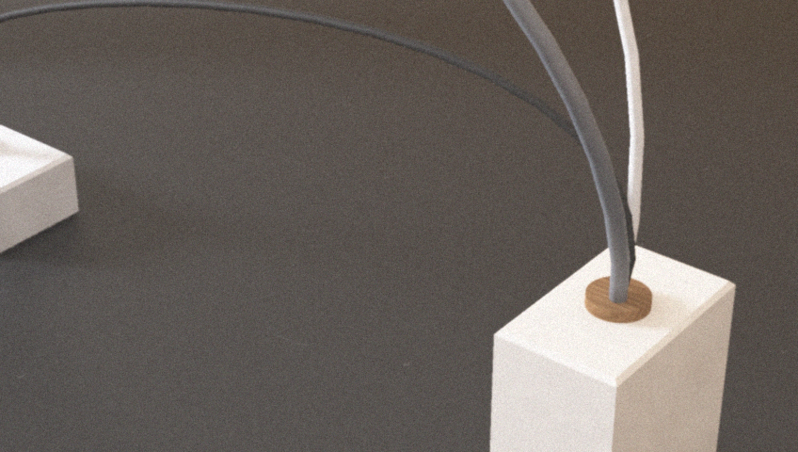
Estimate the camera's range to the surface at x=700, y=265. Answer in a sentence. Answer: The depth is 34.3 inches.
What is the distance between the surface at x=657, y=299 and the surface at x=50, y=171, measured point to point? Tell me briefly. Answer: Roughly 14.0 inches in a straight line.
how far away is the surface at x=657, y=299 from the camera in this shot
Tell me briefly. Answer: Roughly 26.2 inches.
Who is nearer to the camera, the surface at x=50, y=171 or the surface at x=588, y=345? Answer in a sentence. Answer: The surface at x=588, y=345 is nearer the lens.
